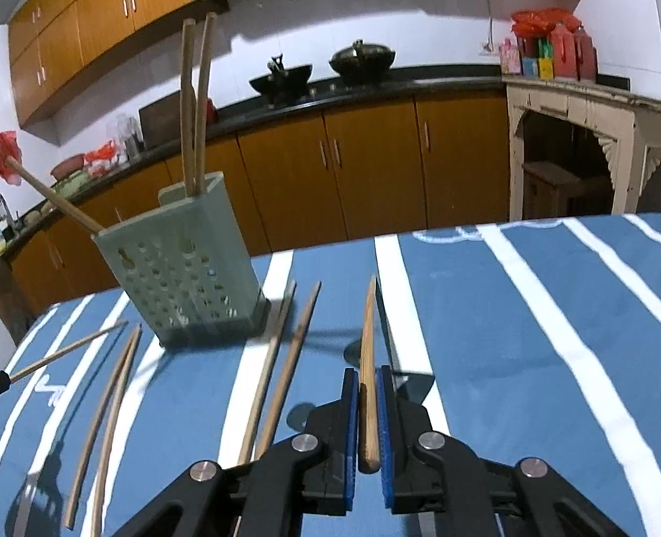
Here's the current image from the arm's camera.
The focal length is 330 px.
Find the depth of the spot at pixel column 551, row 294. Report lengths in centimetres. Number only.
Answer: 25.9
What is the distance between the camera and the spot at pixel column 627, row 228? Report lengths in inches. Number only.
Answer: 12.6
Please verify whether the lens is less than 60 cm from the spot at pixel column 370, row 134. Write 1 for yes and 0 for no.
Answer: 0
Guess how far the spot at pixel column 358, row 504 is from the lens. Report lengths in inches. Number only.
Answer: 6.0
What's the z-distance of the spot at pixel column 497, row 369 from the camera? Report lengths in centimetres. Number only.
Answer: 21.0
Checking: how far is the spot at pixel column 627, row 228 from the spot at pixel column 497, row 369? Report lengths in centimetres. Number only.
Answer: 34.1
